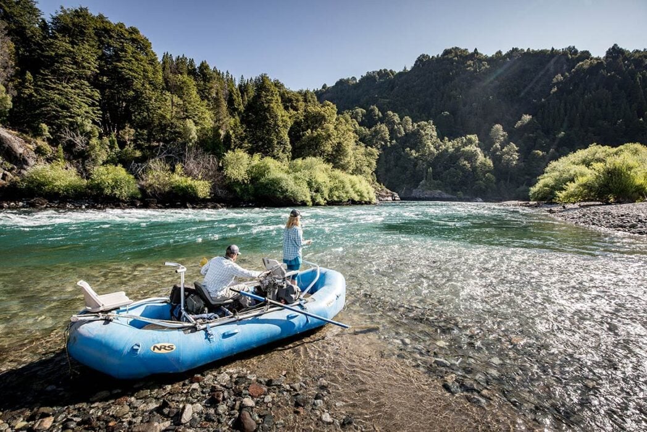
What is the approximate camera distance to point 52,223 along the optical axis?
19188mm

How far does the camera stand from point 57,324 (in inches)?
240

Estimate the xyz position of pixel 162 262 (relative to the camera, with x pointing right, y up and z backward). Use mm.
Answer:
(-5940, -1704, -11195)

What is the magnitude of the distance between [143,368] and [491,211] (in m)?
41.0

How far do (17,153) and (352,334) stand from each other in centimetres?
3796

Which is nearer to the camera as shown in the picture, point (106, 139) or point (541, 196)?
point (106, 139)

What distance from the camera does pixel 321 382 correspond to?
4500 millimetres

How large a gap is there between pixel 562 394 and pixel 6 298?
37.7 ft

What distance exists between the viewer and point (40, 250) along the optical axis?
1251 cm

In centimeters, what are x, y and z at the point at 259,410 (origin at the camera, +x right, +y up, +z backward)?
(-82, -249, -390)

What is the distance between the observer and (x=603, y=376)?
4.63 metres

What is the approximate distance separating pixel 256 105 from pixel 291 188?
68.0 ft

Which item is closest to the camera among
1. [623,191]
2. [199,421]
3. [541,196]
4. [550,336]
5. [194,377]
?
[199,421]

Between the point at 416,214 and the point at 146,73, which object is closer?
the point at 416,214

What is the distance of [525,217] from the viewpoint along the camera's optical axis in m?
28.1

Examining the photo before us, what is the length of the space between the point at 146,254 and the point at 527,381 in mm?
12840

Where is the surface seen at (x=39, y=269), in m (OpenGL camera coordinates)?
(-9.24, -1.75, -9.91)

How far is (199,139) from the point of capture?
145ft

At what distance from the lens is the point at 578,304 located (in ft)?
23.8

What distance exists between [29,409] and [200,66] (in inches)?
3157

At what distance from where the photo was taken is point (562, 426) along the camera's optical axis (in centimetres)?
370

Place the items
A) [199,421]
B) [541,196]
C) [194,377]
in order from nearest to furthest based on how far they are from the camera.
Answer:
[199,421], [194,377], [541,196]

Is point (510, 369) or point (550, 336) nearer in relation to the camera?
point (510, 369)
